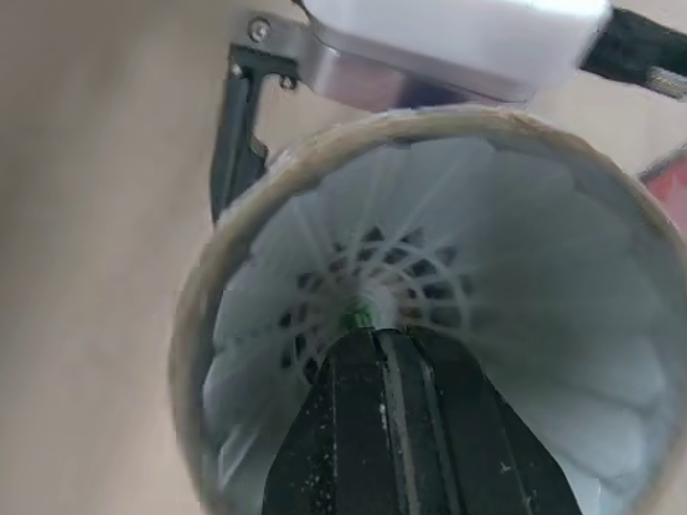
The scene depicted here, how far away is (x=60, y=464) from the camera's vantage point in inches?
6.53

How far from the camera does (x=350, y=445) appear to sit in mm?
62

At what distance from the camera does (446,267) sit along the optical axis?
11.2cm

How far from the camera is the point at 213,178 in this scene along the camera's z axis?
0.162m

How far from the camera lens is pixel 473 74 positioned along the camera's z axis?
0.094 m

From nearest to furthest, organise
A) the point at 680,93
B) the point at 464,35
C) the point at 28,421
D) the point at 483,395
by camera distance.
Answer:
1. the point at 483,395
2. the point at 464,35
3. the point at 680,93
4. the point at 28,421

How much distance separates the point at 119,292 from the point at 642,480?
16.5cm

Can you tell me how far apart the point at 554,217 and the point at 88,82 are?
0.634 ft

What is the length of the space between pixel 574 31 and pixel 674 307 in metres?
0.043

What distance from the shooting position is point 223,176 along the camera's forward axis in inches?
6.33

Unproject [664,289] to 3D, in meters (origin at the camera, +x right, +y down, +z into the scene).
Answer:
(0.046, 0.005, 0.081)

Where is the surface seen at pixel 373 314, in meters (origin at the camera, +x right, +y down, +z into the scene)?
(0.006, 0.012, 0.115)

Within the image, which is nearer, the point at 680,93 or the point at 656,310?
the point at 656,310

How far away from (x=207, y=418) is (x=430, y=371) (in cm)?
3.1

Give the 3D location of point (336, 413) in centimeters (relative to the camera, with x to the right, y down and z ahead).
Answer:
(-0.1, 1.8, 6.6)

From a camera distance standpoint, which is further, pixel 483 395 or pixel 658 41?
pixel 658 41

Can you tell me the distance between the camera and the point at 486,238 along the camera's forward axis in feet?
0.337

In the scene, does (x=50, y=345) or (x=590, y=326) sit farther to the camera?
(x=50, y=345)

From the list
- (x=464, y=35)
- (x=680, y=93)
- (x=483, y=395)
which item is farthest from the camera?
(x=680, y=93)

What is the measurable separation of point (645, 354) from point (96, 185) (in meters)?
0.184

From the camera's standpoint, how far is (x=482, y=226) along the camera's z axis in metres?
0.101

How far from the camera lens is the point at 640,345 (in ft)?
0.277

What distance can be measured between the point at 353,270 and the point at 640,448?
0.186 feet
